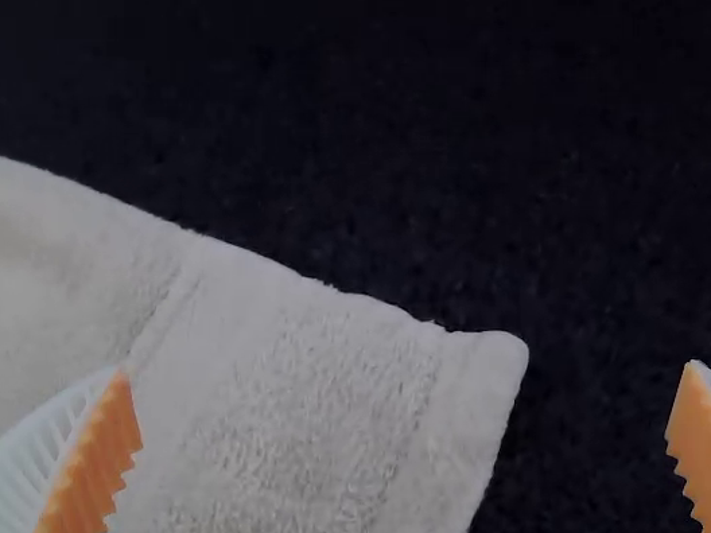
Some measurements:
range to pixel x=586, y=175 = 18.3 cm
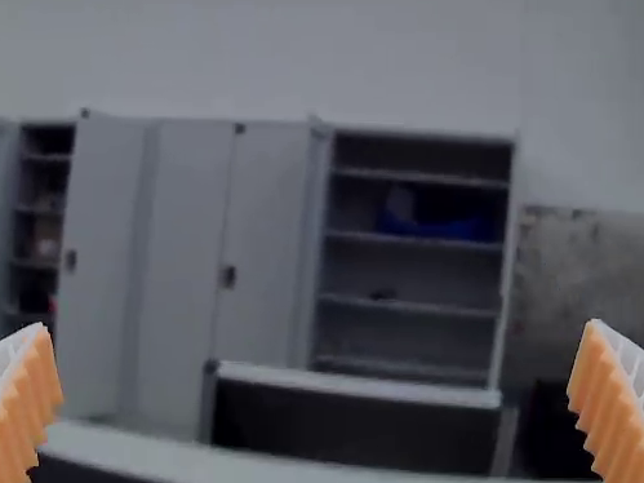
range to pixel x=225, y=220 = 375.6 cm
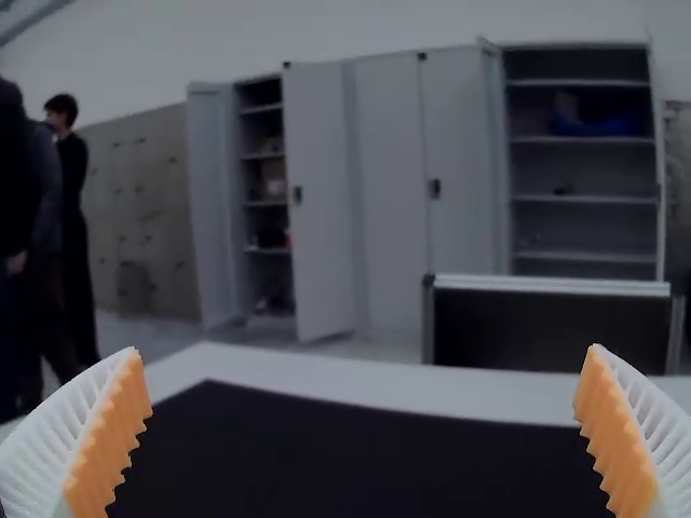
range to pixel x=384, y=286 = 393.4 cm
